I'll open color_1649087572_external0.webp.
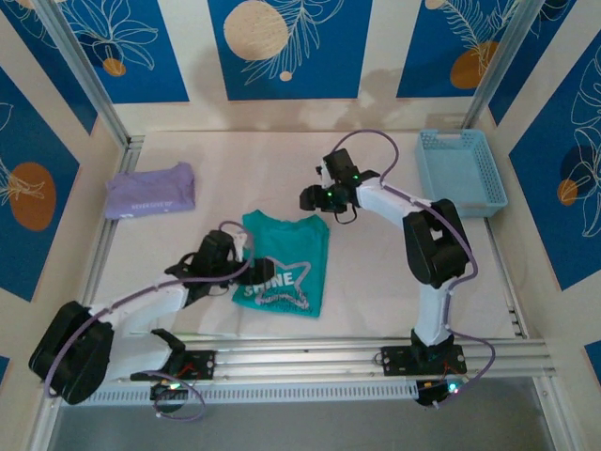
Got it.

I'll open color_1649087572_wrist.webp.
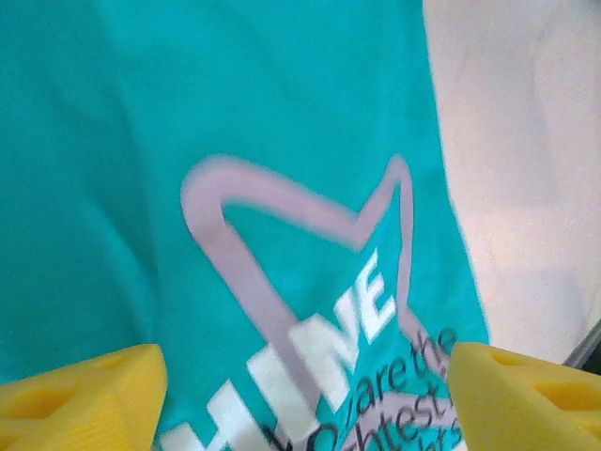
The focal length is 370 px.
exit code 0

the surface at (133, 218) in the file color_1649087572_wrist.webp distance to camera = 11.6 cm
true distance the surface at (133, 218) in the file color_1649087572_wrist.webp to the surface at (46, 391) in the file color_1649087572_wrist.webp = 5.6 cm
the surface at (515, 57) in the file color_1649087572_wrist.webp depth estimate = 31.1 cm
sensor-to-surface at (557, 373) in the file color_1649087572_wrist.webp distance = 7.3 cm
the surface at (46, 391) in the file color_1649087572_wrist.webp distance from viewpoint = 7.2 cm
